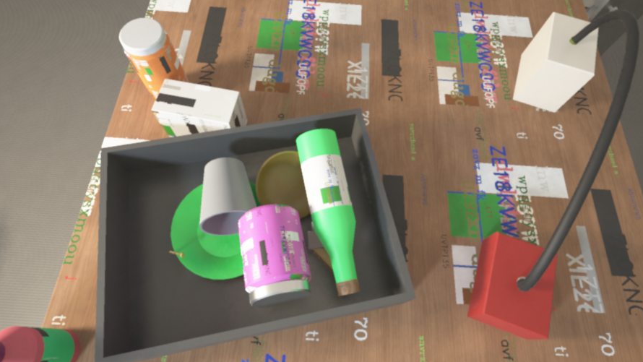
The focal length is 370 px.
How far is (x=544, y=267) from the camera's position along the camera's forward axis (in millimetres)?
448

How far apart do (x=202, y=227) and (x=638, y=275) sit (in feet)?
2.21

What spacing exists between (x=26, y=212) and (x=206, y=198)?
1.41m

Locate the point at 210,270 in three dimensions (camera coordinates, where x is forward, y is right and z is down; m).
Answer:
(0.546, -0.162, 0.131)

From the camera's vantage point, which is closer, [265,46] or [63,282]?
[63,282]

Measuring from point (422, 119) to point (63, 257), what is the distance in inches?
56.71

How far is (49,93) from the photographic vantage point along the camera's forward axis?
1.71 m

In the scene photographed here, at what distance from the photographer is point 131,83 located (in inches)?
27.32

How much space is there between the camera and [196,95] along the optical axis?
586mm

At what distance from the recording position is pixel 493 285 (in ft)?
1.69

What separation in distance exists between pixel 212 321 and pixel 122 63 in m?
1.68

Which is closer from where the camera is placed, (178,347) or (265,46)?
(178,347)

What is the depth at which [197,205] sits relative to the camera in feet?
1.93

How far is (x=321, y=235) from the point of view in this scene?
0.51 metres

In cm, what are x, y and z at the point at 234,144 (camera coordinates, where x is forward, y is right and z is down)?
(60.4, -14.1, -6.0)

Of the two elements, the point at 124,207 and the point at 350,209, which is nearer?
the point at 350,209

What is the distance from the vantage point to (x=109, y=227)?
0.52 meters
